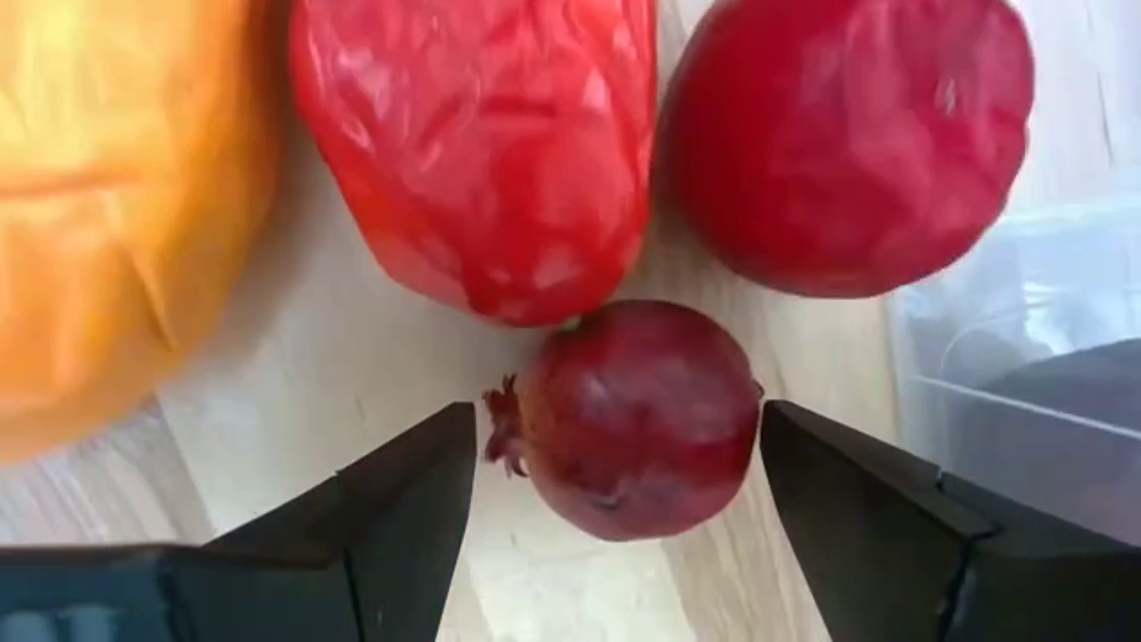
object width the small dark red pomegranate at (623, 419):
4.8 centimeters
the orange-yellow fruit at (107, 213) distance from viewpoint:
7.5 centimeters
viewer distance to the crinkled red pepper at (482, 152):
8.4 centimeters
point-to-point distance the round red fruit at (847, 145)–the small dark red pomegranate at (623, 419):
5.9 centimeters
